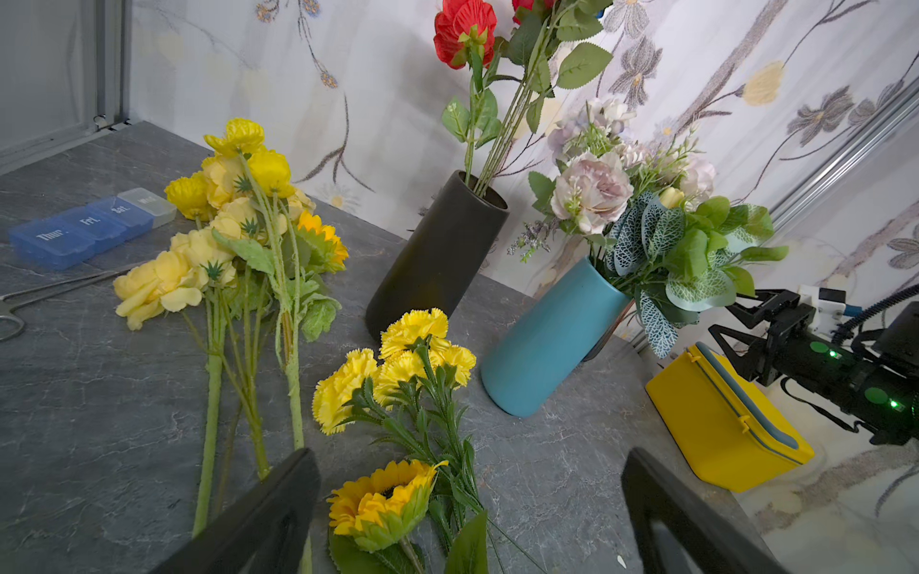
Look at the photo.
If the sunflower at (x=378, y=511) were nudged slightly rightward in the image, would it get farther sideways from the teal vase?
no
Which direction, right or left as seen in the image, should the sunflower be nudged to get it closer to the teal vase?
right
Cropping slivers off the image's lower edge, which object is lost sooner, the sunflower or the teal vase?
the sunflower
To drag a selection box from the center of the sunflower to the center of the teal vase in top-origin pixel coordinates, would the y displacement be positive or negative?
negative
